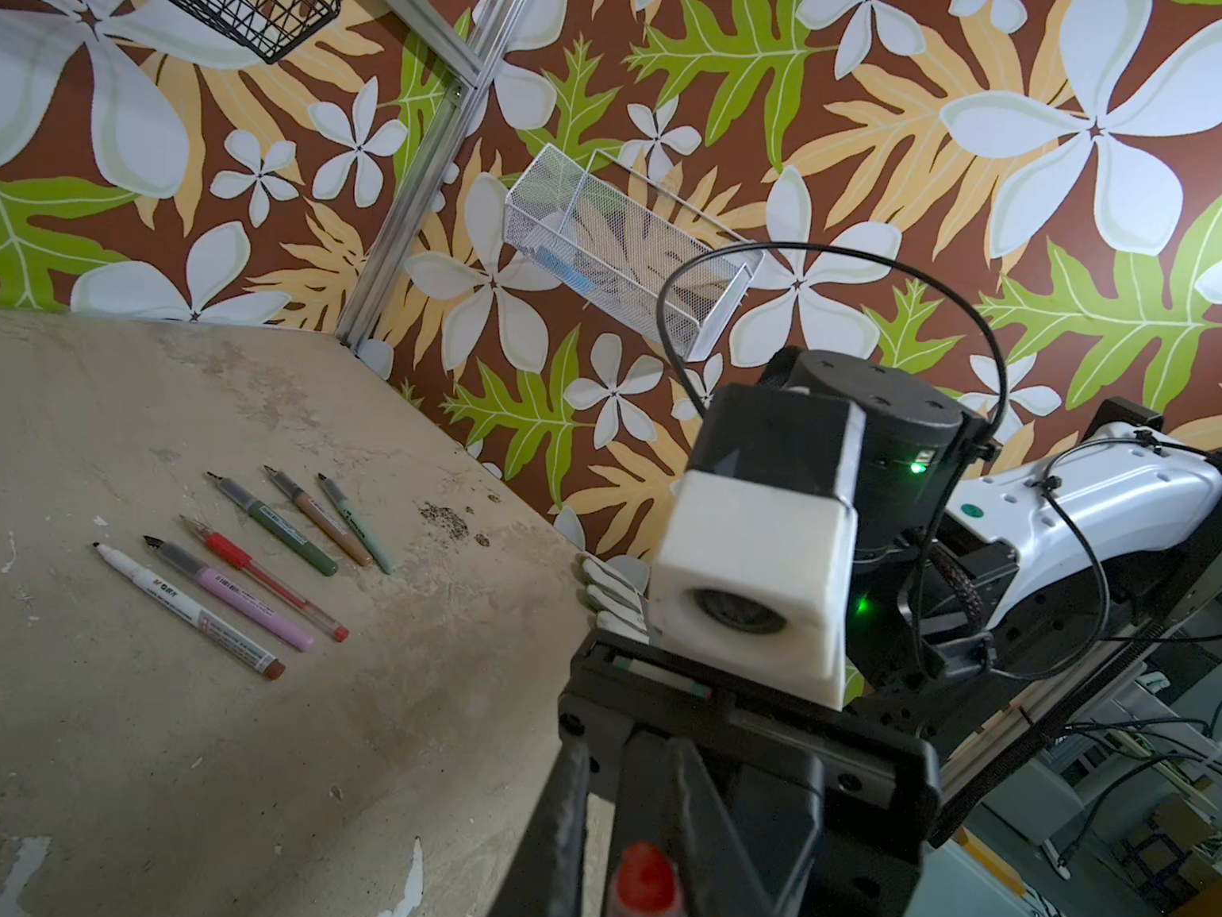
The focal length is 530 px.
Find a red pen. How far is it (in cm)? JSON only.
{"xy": [222, 547], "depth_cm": 36.8}
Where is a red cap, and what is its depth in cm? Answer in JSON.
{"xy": [645, 875], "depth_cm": 7.2}
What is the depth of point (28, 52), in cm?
38.0
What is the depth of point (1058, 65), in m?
0.551
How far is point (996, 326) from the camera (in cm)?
60.4
